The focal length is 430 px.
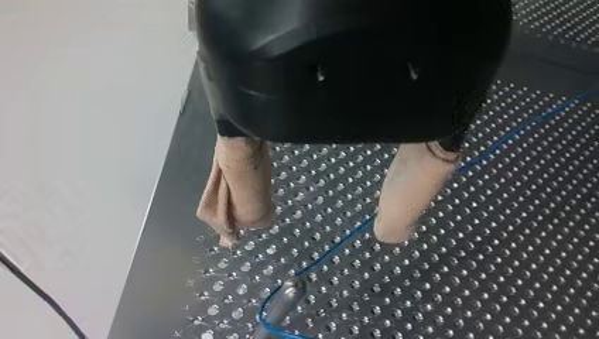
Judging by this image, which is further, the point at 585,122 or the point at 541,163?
the point at 585,122

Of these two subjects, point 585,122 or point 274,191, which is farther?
point 585,122

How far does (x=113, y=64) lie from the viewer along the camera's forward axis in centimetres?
46.2

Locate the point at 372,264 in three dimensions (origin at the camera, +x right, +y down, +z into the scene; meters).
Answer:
(0.064, 0.077, 0.404)

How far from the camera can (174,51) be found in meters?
0.49

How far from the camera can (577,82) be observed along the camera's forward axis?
0.62 metres

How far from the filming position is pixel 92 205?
377 millimetres

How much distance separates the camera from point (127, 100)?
440mm

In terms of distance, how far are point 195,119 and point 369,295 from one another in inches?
9.61

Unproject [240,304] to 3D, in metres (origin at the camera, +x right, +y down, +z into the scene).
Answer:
(-0.053, 0.101, 0.359)

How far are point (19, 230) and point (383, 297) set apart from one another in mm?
315

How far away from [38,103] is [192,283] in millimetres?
237

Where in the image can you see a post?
(283,293)

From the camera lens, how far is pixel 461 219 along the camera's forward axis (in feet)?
1.49

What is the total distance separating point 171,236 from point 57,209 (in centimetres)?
9.9

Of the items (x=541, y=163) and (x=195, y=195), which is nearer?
(x=195, y=195)

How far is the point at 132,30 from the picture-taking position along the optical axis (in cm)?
49.6

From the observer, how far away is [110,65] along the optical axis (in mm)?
460
